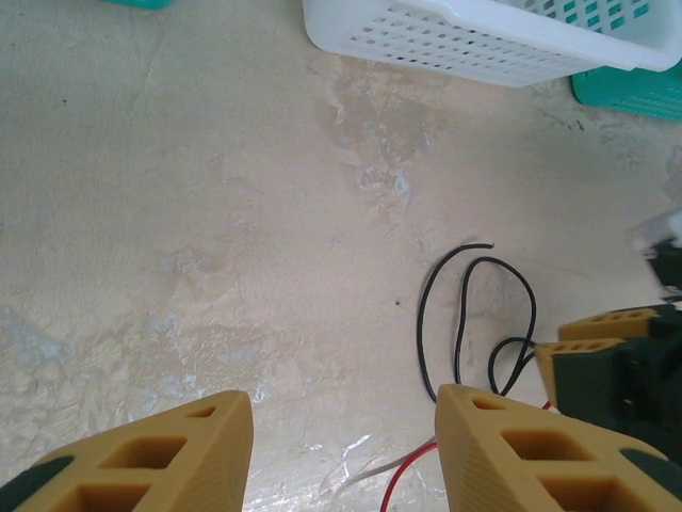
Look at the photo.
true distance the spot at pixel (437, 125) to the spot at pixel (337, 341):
0.176 meters
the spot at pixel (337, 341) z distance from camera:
0.249 meters
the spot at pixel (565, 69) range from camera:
0.276 meters
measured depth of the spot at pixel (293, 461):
0.228 meters
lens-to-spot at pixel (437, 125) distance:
0.308 meters
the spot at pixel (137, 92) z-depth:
0.221 meters
